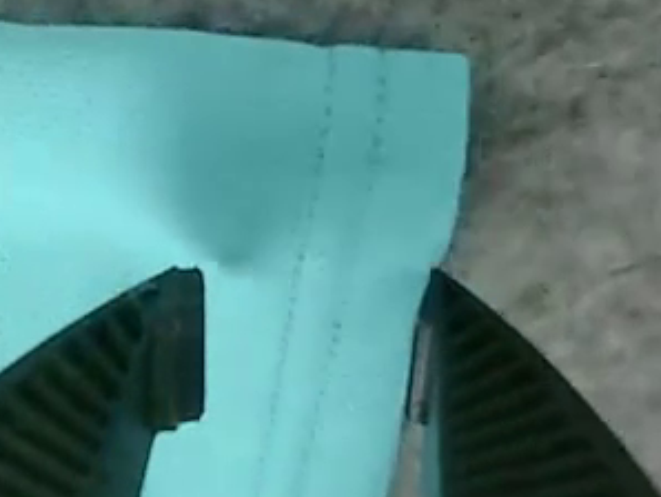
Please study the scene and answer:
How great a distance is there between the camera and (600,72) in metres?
0.13

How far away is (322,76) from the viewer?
0.12 metres

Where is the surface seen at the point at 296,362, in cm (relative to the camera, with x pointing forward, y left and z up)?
(13.8, 0.5, -1.5)

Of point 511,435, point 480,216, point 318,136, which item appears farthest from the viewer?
point 480,216

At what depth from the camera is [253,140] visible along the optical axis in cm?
12.2

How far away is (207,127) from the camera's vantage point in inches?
4.76

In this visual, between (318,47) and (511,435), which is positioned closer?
(511,435)

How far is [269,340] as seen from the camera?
137 mm

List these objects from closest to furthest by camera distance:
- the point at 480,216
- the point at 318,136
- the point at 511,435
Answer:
the point at 511,435 → the point at 318,136 → the point at 480,216

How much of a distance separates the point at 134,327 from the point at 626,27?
2.87 inches

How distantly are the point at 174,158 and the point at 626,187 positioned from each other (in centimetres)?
6.3

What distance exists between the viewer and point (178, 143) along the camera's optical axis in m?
0.12

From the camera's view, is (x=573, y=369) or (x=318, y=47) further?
(x=573, y=369)

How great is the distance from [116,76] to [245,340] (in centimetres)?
4.0

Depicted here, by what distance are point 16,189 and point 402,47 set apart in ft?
0.17

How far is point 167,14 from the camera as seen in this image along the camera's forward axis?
127mm

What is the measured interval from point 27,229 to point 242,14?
39 millimetres

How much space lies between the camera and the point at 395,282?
132mm

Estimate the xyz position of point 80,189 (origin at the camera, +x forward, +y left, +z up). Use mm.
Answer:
(123, 31, 7)

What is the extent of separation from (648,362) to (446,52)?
60 mm

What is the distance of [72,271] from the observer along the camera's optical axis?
0.13 m

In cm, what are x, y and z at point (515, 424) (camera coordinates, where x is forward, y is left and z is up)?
(10.4, -1.8, -1.7)
